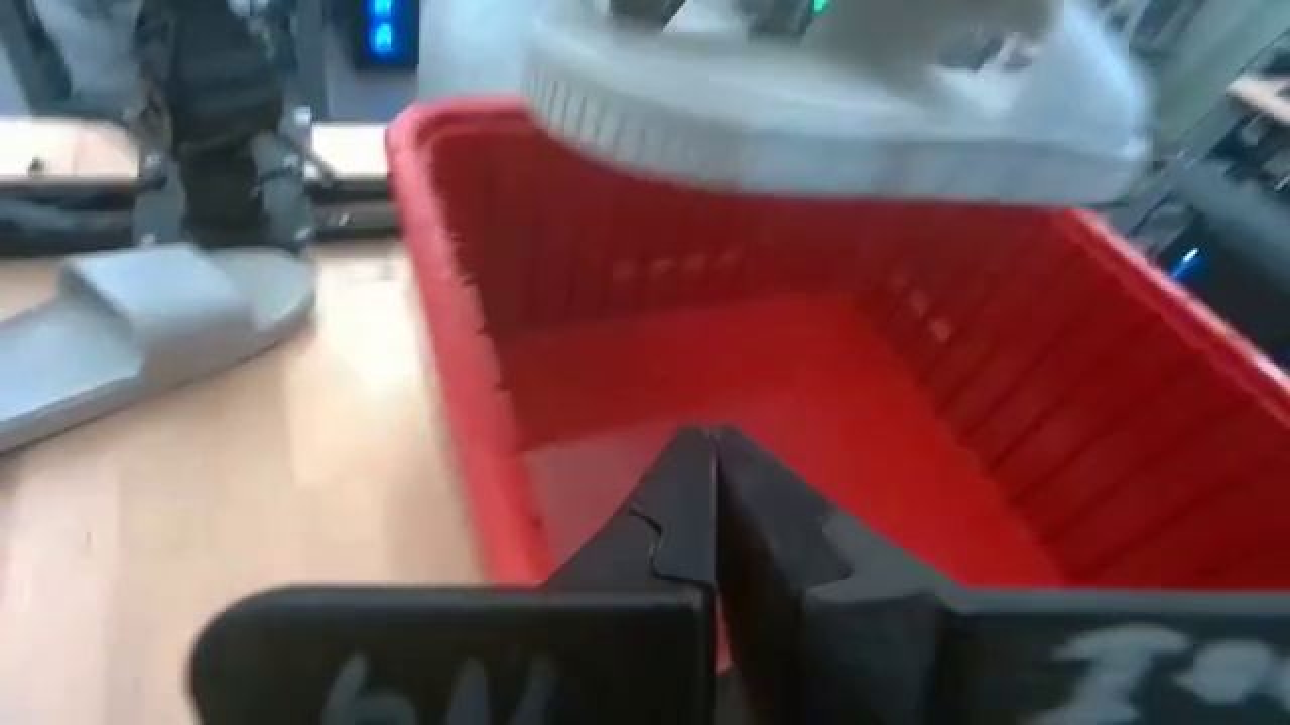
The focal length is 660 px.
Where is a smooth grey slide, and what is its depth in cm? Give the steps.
Location: (168, 311)
Endpoints: (116, 253), (168, 388)
Apparent size = √((168 − 116)² + (388 − 253)²) = 145 px
Real size ≈ 9.6 cm
Depth = focal length × real size ÷ apparent size = 660 × 9.6 ÷ 145 = 43.7 cm
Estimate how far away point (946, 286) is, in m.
0.544
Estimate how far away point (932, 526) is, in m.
0.506
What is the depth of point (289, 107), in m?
0.601
